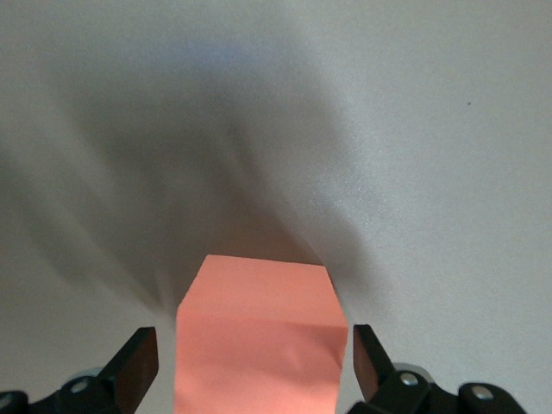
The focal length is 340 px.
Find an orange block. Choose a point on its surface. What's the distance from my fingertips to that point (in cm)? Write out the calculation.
Where the fingertips would meet: pixel (256, 329), depth ≈ 16.4 cm
Orange block: pixel (257, 319), depth ≈ 11.5 cm
Ahead = object depth - fingertip depth = 11.5 - 16.4 = -4.9 cm
Right of the fingertips ≈ 0.4 cm
Down from the fingertips ≈ -2.1 cm
Total distance = sqrt(ahead^2 + right^2 + down^2) = sqrt((-4.9)^2 + 0.4^2 + (-2.1)^2) = 5.3 cm
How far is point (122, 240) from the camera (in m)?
0.171
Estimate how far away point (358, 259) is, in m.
0.173
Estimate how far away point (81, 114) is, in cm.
15.8
